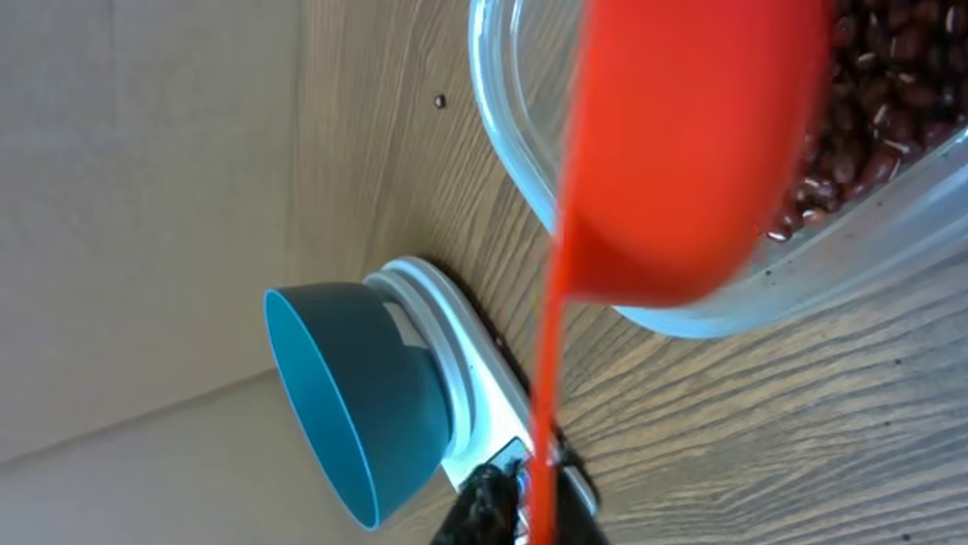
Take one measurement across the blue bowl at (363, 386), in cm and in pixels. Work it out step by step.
Physical span: about 13.8 cm
Edge pixels: (317, 284), (413, 493)
Span in the image = sqrt((413 - 317)^2 + (493 - 284)^2) = 230 px
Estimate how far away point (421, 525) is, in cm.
60.4
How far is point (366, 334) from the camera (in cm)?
30.7
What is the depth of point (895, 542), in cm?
18.4
